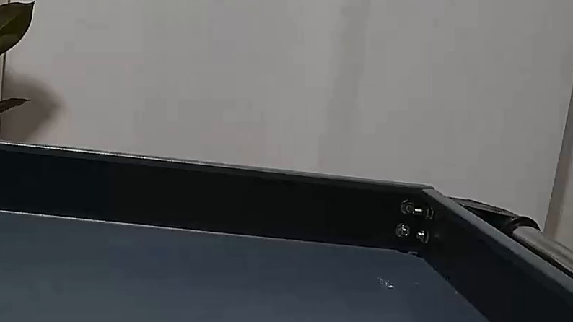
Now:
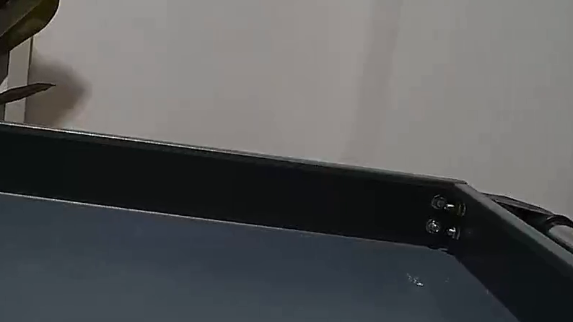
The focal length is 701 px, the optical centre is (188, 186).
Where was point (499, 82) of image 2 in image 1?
[465, 89]
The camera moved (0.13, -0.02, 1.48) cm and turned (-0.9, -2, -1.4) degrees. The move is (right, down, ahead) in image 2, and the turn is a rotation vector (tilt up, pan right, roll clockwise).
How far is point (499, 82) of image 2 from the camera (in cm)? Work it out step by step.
Same point in image 1: (465, 89)
Lens distortion: too large to triangulate
Estimated depth ≈ 147.3 cm
